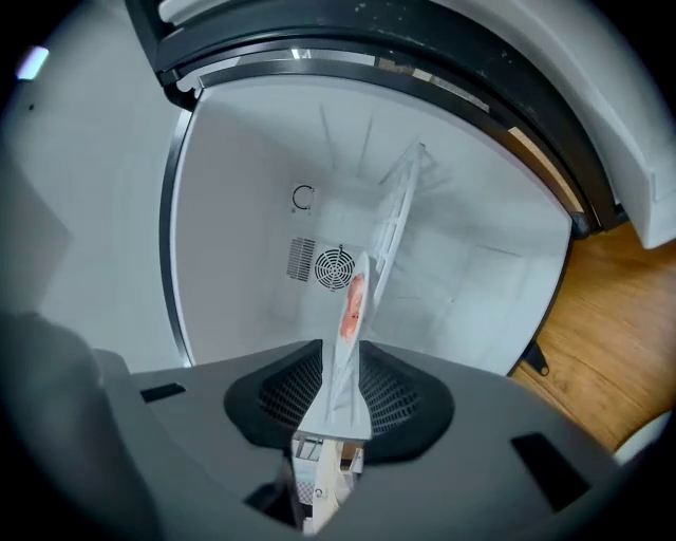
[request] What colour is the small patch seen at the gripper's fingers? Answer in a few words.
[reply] Pinkish red
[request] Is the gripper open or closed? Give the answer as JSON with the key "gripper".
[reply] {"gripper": "closed"}
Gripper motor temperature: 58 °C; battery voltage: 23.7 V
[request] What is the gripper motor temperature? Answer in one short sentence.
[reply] The gripper motor temperature is 58 °C.
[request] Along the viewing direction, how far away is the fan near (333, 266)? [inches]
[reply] 12.0 inches
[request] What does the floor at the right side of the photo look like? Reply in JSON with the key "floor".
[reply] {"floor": "brown wood"}
